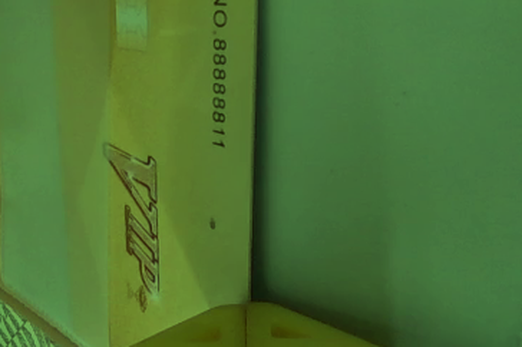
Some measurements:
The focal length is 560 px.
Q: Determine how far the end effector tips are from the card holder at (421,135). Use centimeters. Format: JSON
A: {"answer_cm": 4.4}
